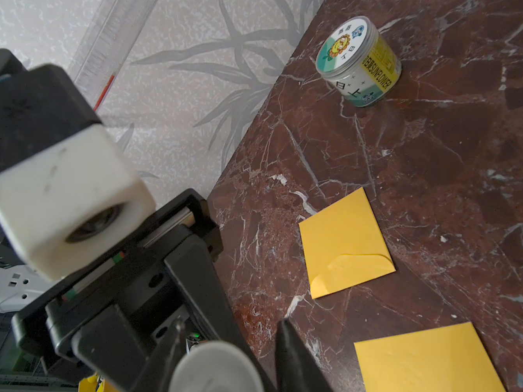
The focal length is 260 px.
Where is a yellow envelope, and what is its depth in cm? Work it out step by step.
Location: (347, 258)
Opposite edges: (326, 208), (354, 285)
Size in the image = √((354 - 326)² + (285 - 208)²) = 82 px
Real size ≈ 10.3 cm
Depth = focal length · real size / size in the image = 260 · 10.3 / 82 = 32.7 cm
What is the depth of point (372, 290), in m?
0.296
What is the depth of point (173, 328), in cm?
8.8
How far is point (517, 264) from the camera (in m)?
0.215
